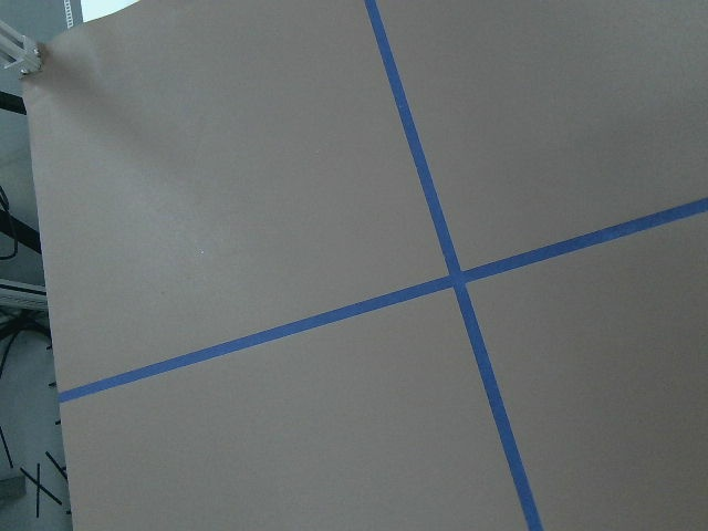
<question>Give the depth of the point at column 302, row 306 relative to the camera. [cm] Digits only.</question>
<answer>44.8</answer>
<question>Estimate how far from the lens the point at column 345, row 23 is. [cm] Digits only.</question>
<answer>49.1</answer>
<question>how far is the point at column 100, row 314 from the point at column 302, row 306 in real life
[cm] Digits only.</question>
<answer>20.8</answer>
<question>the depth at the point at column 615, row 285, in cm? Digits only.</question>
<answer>38.6</answer>
